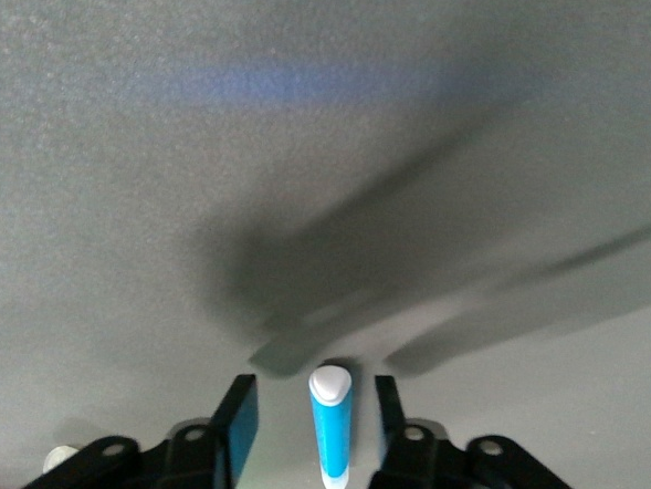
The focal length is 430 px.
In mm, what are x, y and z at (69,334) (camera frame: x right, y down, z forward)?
(-83, 29, 139)

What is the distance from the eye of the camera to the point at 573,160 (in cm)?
8.9

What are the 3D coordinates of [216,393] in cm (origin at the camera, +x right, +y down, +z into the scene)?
(-4.3, 5.9, 16.9)

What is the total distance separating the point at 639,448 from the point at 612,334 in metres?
0.128

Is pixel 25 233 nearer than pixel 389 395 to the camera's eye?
Yes

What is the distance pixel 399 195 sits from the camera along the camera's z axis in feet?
0.316

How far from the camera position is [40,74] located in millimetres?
77

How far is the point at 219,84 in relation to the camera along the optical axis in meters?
0.078

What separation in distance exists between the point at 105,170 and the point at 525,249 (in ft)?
0.331

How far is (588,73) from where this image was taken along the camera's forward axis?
7.6 centimetres

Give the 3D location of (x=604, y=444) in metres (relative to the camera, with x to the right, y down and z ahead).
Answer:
(0.141, 0.101, 0.209)

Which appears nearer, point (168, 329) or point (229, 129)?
point (229, 129)

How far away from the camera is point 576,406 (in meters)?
0.177

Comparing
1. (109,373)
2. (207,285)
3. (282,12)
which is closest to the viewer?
(282,12)

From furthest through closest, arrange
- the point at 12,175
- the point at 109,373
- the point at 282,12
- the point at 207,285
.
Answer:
the point at 109,373 → the point at 207,285 → the point at 12,175 → the point at 282,12

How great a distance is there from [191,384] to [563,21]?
158 mm

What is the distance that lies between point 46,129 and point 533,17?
91 mm

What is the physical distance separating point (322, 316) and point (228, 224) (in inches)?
1.75

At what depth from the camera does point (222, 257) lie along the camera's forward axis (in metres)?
0.112

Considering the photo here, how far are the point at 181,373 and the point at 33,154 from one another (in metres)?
0.095

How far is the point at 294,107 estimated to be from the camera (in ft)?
0.267

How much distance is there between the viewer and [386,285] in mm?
119

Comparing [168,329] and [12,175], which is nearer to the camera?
[12,175]
